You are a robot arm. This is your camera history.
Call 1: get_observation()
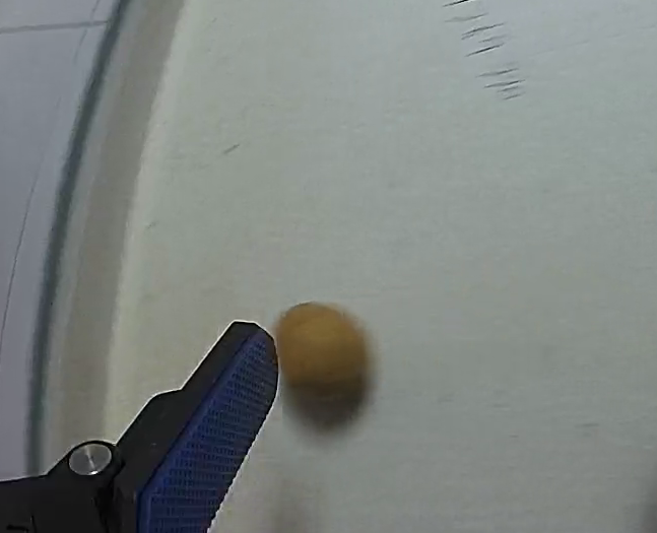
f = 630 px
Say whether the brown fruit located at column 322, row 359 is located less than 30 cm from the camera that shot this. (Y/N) Y
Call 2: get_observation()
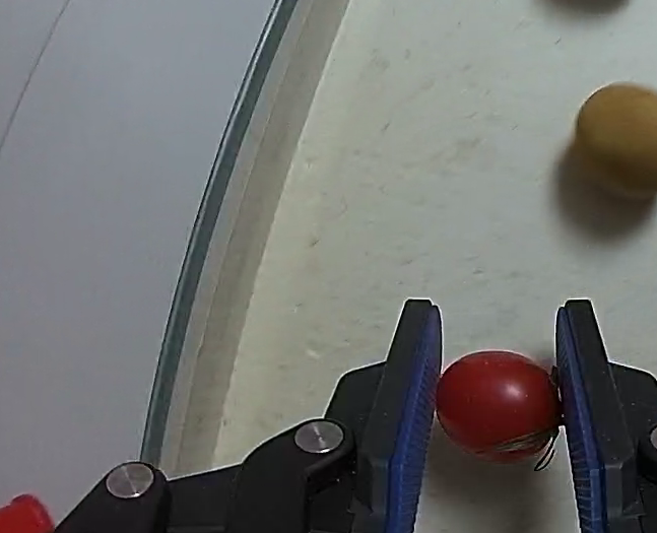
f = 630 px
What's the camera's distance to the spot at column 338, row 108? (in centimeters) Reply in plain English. That's 15.3 cm.
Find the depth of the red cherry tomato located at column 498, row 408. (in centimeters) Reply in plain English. It's 11.0 cm away.
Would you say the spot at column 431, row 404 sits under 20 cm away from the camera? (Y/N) Y
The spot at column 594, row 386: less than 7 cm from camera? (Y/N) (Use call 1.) N
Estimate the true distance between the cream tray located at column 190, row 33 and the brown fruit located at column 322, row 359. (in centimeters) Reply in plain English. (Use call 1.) 12.9 cm or so.
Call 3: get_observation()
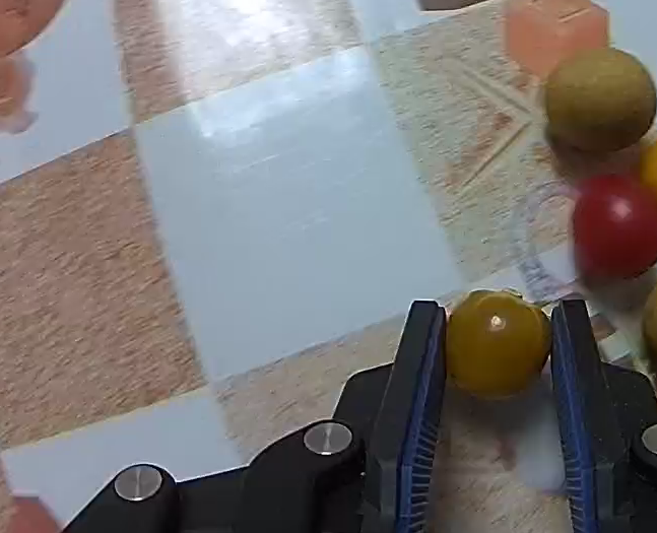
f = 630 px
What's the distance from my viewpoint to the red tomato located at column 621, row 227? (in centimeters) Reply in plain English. Close to 12.3 cm.
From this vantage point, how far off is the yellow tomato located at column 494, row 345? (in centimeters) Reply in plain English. Around 11.5 cm.
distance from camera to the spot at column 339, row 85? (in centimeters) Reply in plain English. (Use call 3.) 15.1 cm.
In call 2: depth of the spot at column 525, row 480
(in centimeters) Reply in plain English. Roughly 13.3 cm from the viewpoint.
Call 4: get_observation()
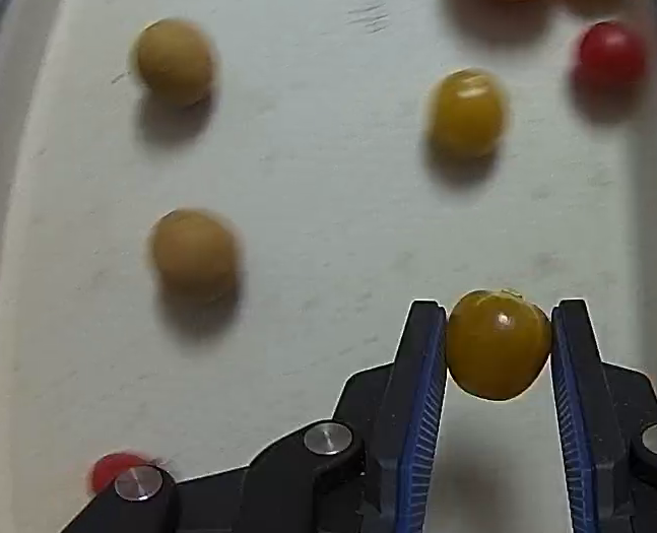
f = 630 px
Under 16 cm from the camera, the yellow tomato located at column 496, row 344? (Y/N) Y
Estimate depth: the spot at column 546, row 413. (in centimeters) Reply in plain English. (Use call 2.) I'd say 11.1 cm.
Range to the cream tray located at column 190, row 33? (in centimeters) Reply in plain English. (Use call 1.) Roughly 21.2 cm.
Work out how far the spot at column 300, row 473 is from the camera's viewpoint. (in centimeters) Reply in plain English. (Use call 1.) 17.0 cm from the camera.
